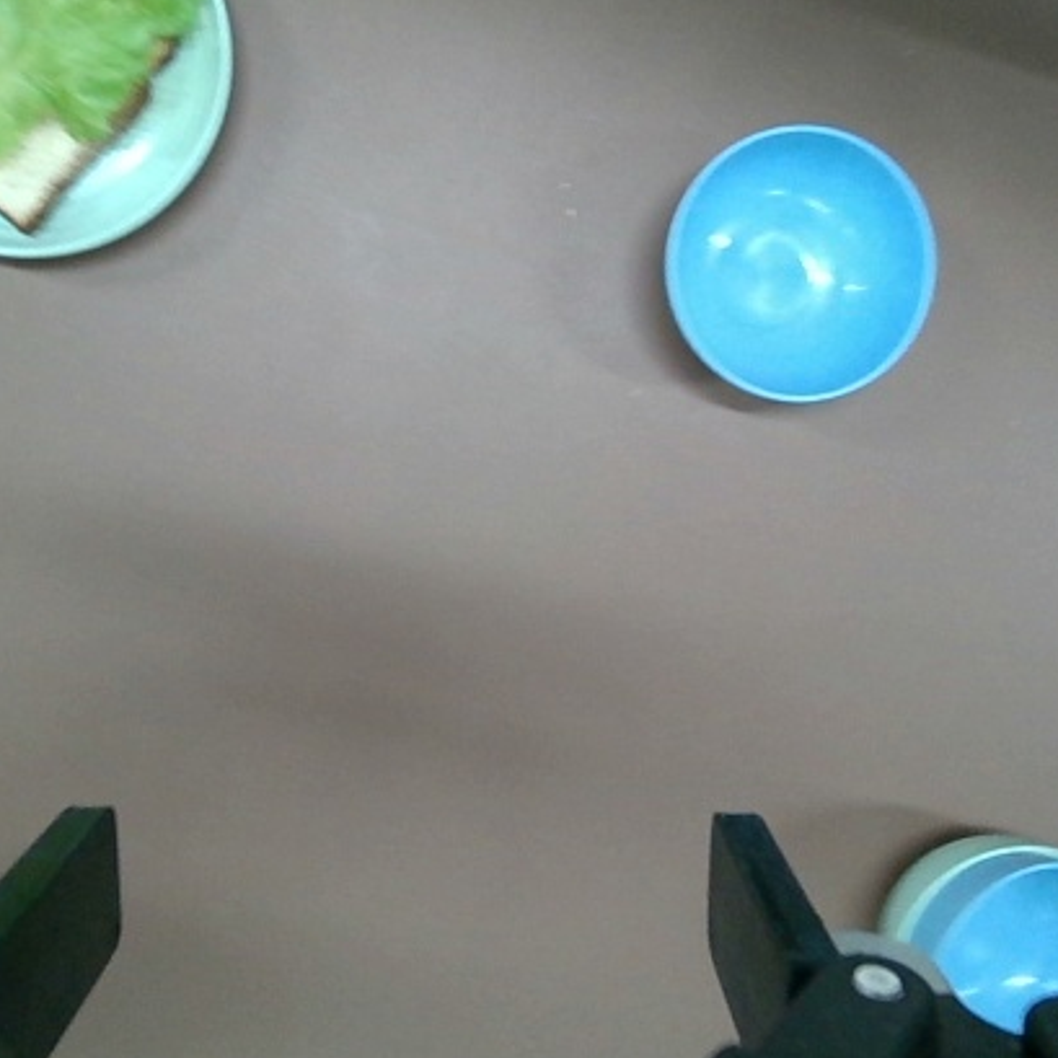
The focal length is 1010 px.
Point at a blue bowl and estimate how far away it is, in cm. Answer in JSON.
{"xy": [803, 257], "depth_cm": 53.7}
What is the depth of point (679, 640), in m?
0.555
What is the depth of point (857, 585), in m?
0.561
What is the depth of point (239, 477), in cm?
52.8
